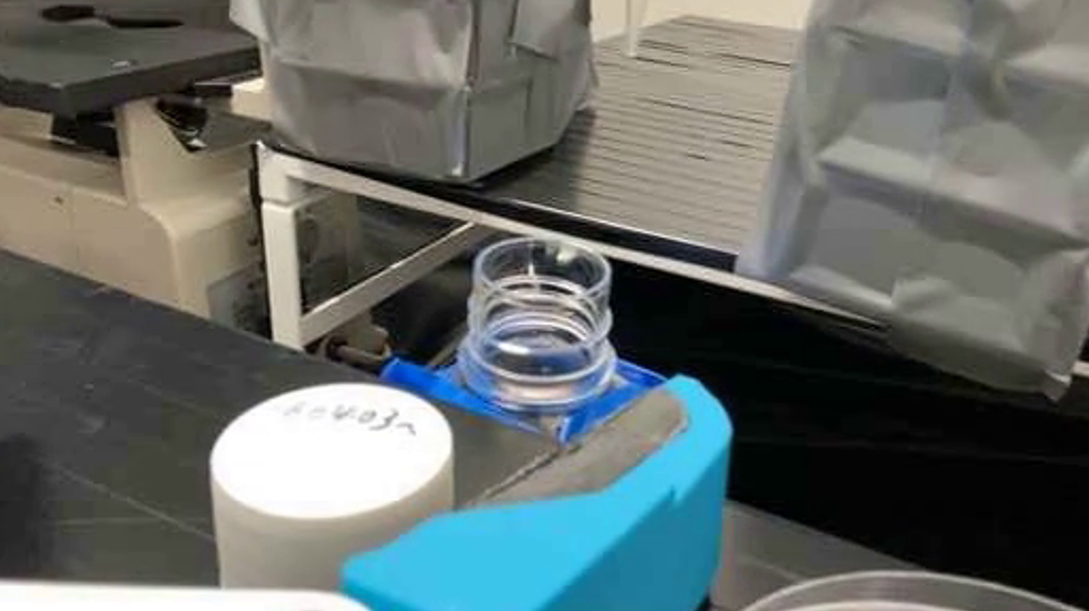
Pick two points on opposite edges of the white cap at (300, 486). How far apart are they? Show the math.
True size ≈ 3.5 cm
Edges: (213, 486), (453, 486)
Size in pixels = 453 − 213 = 240 px
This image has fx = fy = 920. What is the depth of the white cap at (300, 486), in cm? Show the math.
Depth = focal length × true size ÷ size in pixels = 920 × 3.5 ÷ 240 = 13.4 cm
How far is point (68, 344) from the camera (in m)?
0.23
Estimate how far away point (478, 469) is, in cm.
19.6
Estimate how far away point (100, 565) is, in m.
0.16
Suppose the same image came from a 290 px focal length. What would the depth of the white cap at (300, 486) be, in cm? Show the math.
Depth = focal length × true size ÷ size in pixels = 290 × 3.5 ÷ 240 = 4.2 cm
